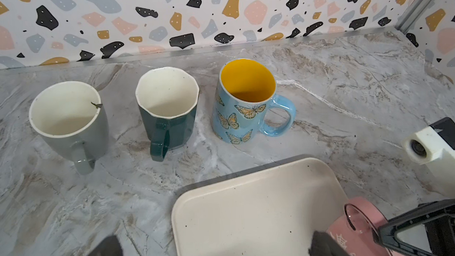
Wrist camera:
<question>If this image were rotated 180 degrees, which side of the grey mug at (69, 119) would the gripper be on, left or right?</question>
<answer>left</answer>
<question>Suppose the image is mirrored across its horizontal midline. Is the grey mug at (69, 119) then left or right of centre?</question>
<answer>left</answer>
